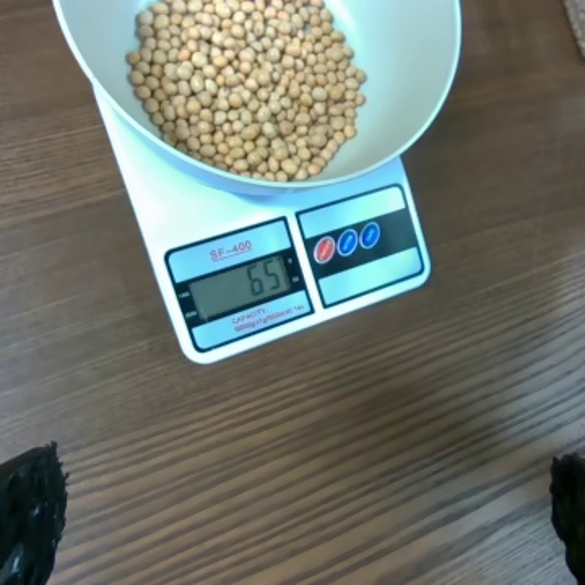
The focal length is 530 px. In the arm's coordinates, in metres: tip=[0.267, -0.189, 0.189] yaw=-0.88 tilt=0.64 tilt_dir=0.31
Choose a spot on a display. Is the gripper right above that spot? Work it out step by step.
Display: at (246, 285)
Where the gripper would land: (221, 400)
Error right in the image ≈ 0.010 m
Error up in the image ≈ 0.062 m
Image right, in the arm's axes = (cos(yaw), sin(yaw)) = (cos(-0.88), sin(-0.88)) = (0.637, -0.771)
Image up, in the arm's axes = (-sin(yaw), cos(yaw)) = (0.771, 0.637)
Move = error right * image right + error up * image up = 0.010 * (0.637, -0.771) + 0.062 * (0.771, 0.637) = (0.054, 0.032) m
Goal = tip + move = (0.267, -0.189) + (0.054, 0.032) = (0.321, -0.157) m
Distance to move = sqrt(0.054^2 + 0.032^2) = 0.063 m
Lined up (within 0.02 m)? 0.063 >= 0.02, so no
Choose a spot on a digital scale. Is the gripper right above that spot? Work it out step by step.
Digital scale: at (275, 262)
Where the gripper would land: (221, 400)
Error right in the image ≈ 0.025 m
Error up in the image ≈ 0.076 m
Image right, in the arm's axes = (cos(yaw), sin(yaw)) = (cos(-0.88), sin(-0.88)) = (0.637, -0.771)
Image up, in the arm's axes = (-sin(yaw), cos(yaw)) = (0.771, 0.637)
Move = error right * image right + error up * image up = 0.025 * (0.637, -0.771) + 0.076 * (0.771, 0.637) = (0.075, 0.029) m
Goal = tip + move = (0.267, -0.189) + (0.075, 0.029) = (0.342, -0.160) m
Distance to move = sqrt(0.075^2 + 0.029^2) = 0.080 m
Lined up (within 0.02 m)? 0.080 >= 0.02, so no
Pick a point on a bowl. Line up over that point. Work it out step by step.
Bowl: at (405, 31)
Where the gripper would land: (221, 400)
Error right in the image ≈ 0.080 m
Error up in the image ≈ 0.187 m
Image right, in the arm's axes = (cos(yaw), sin(yaw)) = (cos(-0.88), sin(-0.88)) = (0.637, -0.771)
Image up, in the arm's axes = (-sin(yaw), cos(yaw)) = (0.771, 0.637)
Move = error right * image right + error up * image up = 0.080 * (0.637, -0.771) + 0.187 * (0.771, 0.637) = (0.195, 0.057) m
Goal = tip + move = (0.267, -0.189) + (0.195, 0.057) = (0.462, -0.132) m
Distance to move = sqrt(0.195^2 + 0.057^2) = 0.203 m
Lined up to begin with (within 0.02 m)? 0.203 >= 0.02, so no
